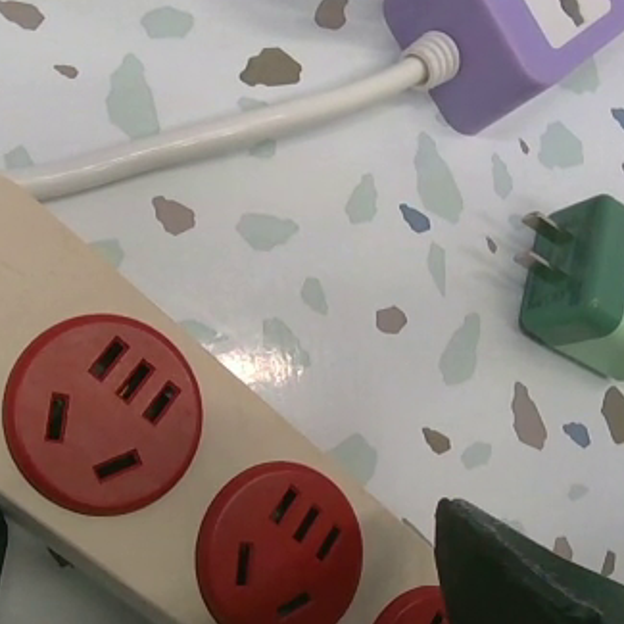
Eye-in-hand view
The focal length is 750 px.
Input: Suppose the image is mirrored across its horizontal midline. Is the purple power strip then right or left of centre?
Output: right
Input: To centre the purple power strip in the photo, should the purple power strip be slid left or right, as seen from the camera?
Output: left
